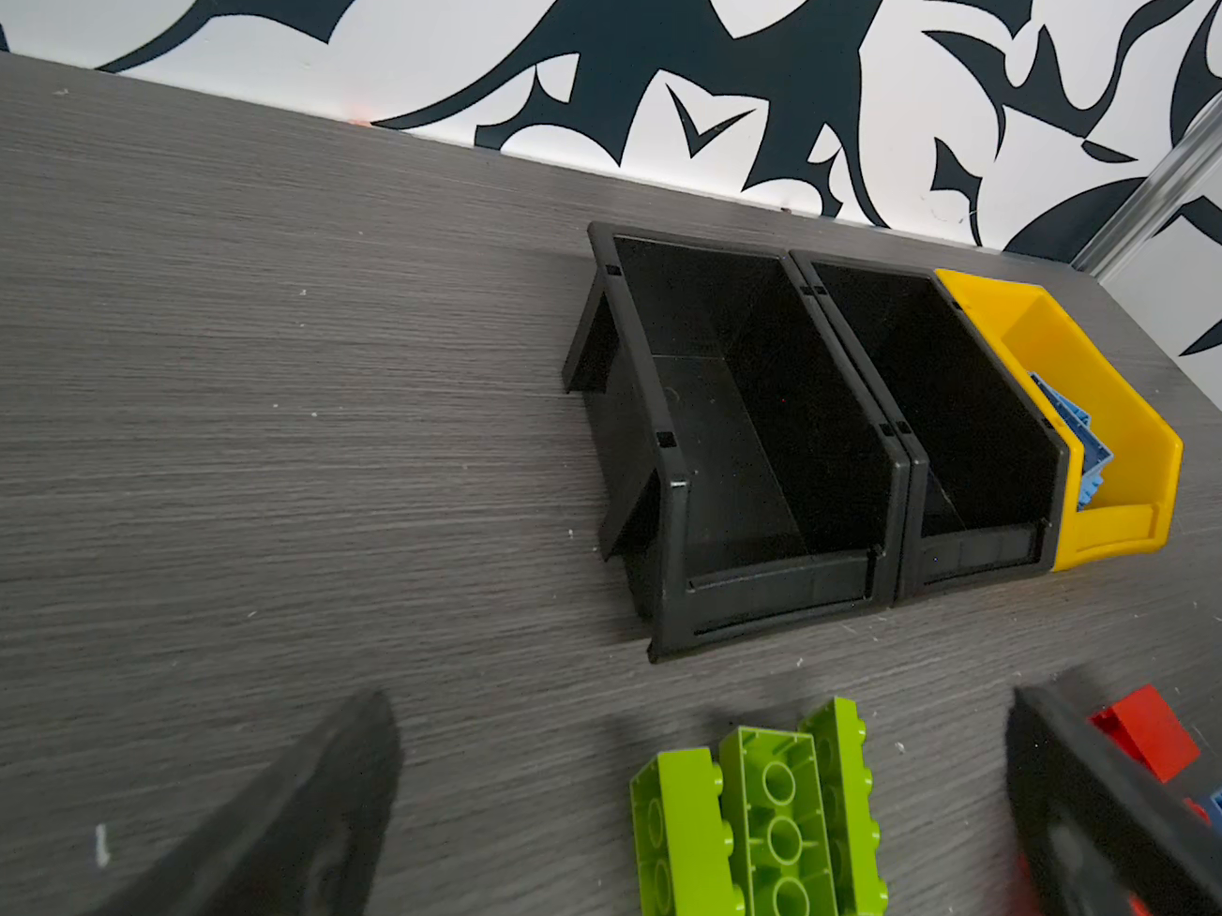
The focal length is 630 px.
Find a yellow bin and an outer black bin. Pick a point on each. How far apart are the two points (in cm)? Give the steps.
Yellow bin: pixel (1037, 337), depth ≈ 46.2 cm
Outer black bin: pixel (756, 462), depth ≈ 35.5 cm
Offset in the image plane ≈ 22.9 cm
Depth offset = 46.2 - 35.5 = 10.7 cm
Straight-line distance = √(offset in the image plane² + depth offset²) = √(22.9² + 10.7²) = 25.3 cm
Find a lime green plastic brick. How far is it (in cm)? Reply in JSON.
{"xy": [693, 904], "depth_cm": 18.3}
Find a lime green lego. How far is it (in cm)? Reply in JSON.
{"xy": [837, 728], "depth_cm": 23.7}
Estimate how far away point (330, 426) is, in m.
0.274
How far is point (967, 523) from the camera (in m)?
0.374
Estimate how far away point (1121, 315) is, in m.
0.782
